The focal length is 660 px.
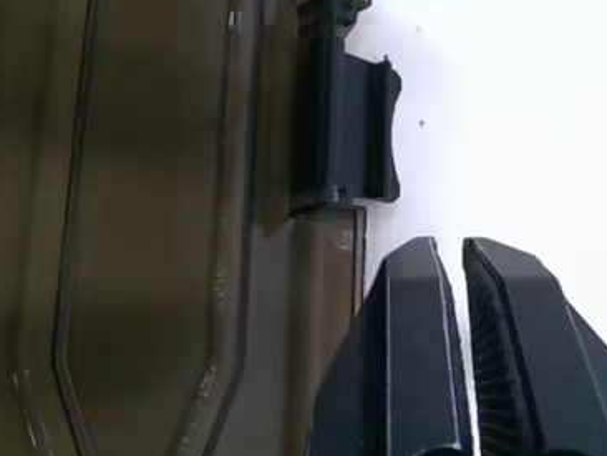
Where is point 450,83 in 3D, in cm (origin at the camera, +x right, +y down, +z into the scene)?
(4.2, -4.1, 18.5)

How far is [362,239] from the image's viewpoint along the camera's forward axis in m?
0.153

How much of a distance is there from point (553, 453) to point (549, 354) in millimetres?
11

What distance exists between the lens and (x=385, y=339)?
0.072 m

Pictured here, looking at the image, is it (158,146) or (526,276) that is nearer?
(526,276)

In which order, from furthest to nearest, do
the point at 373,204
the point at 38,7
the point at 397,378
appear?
the point at 373,204, the point at 38,7, the point at 397,378

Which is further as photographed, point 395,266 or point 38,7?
point 38,7

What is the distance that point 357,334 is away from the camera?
0.246ft

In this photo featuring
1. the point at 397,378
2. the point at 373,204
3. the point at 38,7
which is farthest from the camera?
the point at 373,204

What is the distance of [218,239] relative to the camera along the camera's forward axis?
129 millimetres

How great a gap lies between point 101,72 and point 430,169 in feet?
0.293

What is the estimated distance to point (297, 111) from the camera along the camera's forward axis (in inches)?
5.69

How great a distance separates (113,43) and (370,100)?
0.057 metres

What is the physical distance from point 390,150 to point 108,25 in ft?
0.214

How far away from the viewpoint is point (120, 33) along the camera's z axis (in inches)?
4.88

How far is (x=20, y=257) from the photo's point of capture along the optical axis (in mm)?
108

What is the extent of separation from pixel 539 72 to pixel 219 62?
124mm

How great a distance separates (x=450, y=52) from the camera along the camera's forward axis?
0.613 ft

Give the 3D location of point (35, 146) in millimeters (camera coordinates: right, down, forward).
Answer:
(-44, -13, 112)

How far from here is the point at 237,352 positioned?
0.128m

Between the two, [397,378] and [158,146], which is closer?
[397,378]

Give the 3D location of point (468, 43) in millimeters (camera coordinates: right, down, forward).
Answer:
(50, -55, 192)
